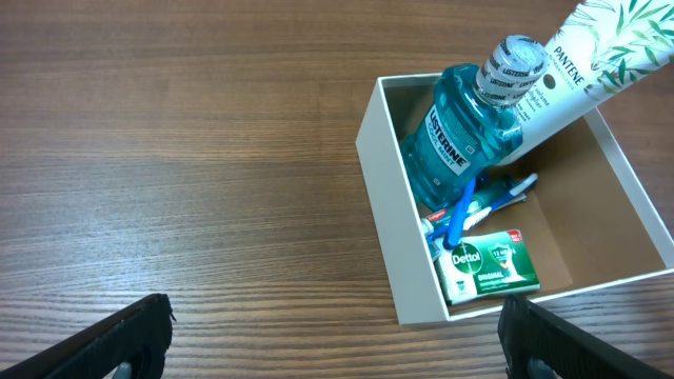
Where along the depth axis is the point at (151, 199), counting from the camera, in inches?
12.3
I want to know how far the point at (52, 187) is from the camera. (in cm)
30.5
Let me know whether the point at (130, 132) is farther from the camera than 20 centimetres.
Yes
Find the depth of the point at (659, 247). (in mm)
249
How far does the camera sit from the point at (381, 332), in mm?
291
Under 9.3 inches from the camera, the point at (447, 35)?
No
